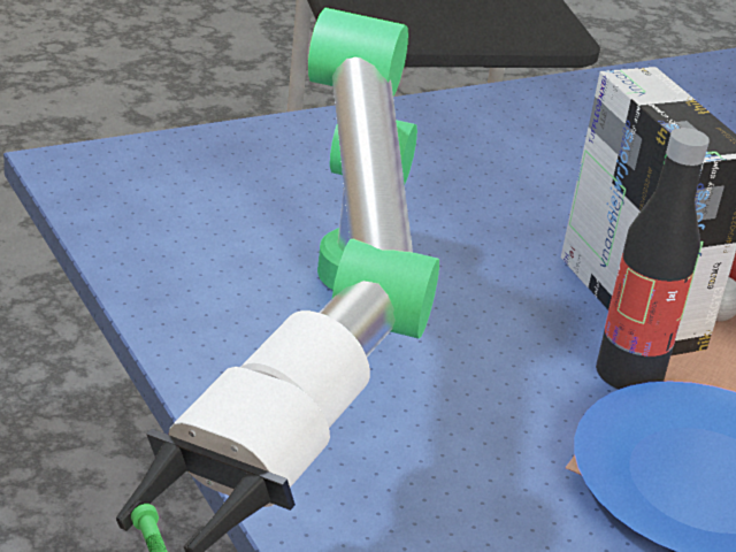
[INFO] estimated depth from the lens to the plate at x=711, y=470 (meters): 1.15
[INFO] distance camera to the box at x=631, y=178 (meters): 1.26
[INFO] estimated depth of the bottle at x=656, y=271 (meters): 1.16
